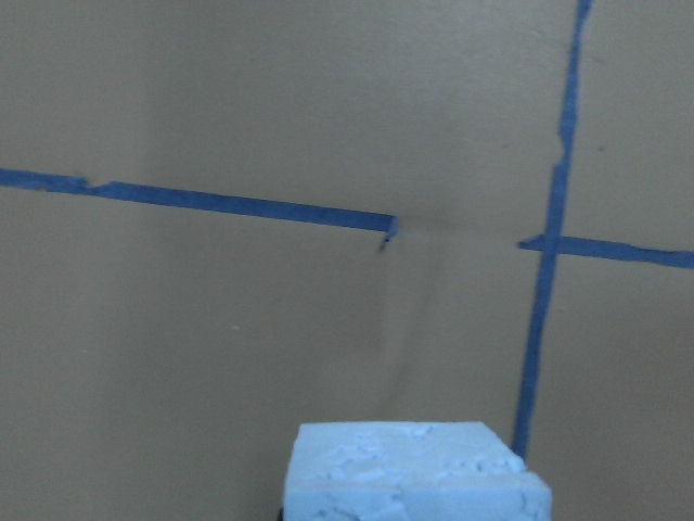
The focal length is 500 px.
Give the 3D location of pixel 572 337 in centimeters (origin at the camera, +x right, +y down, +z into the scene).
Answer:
(13.0, 4.6, 29.2)

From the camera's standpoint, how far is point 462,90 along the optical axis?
0.950 ft

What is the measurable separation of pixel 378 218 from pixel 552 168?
10.5 cm

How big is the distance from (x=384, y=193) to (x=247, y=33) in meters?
0.121

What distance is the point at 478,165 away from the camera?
0.290 m

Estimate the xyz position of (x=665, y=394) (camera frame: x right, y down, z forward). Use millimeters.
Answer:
(186, 80, 293)

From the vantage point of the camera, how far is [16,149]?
0.286 meters

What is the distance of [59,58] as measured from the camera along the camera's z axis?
28.6cm

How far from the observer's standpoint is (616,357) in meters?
0.293

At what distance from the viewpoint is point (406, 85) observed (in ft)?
0.948

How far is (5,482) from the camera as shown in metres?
0.288

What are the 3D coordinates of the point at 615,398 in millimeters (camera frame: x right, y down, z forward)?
(156, 82, 293)

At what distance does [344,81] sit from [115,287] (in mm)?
177

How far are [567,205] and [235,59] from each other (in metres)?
0.209

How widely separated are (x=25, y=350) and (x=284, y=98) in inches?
8.18

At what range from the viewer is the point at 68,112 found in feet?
0.939

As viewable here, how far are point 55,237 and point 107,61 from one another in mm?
105

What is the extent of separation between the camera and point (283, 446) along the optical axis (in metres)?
0.290
